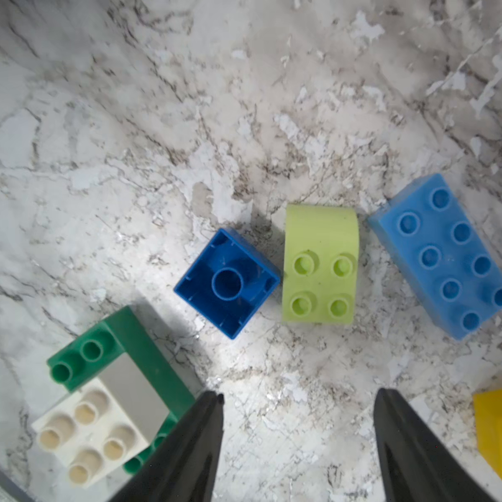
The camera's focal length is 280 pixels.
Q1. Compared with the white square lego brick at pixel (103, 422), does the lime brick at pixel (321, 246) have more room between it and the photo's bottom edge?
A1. yes

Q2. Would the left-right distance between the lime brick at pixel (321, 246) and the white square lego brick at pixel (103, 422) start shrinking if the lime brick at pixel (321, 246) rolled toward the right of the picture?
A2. no

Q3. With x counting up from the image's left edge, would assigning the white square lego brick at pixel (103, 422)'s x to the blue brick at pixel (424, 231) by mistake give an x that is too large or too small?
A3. too small

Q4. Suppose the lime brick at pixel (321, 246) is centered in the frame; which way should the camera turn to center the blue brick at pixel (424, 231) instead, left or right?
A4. right

